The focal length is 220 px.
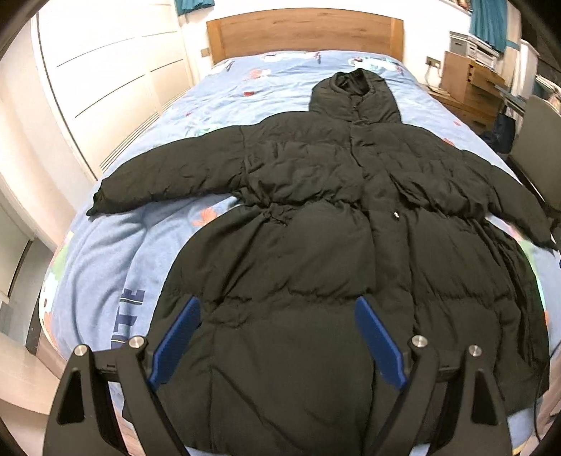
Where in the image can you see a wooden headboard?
[302,34]

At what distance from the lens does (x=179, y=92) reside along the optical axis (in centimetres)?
139.7

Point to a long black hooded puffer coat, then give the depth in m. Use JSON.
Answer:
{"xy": [316, 252], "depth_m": 0.223}

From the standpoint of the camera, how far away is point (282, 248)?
0.810 ft

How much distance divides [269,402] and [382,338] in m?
0.136

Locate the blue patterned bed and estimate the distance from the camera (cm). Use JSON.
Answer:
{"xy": [113, 267], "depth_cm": 29.6}

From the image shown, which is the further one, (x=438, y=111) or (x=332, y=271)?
(x=438, y=111)

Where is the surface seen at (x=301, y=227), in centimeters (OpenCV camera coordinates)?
(2.4, 0.0, 25.4)

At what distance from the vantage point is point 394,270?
0.686ft

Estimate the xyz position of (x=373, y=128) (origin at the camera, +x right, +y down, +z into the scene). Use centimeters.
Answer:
(22.0, -23.6, 44.8)

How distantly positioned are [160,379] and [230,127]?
0.513 meters

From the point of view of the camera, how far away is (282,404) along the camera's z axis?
0.143 m

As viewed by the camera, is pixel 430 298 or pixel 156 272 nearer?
pixel 430 298

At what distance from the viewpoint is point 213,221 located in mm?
281

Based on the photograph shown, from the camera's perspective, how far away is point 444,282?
193mm

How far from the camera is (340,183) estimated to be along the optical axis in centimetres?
32.1

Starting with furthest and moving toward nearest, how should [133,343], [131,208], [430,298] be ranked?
[131,208]
[430,298]
[133,343]

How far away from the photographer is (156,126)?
660 millimetres

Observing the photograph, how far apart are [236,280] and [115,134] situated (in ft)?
3.843

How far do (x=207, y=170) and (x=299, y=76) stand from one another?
3.008ft
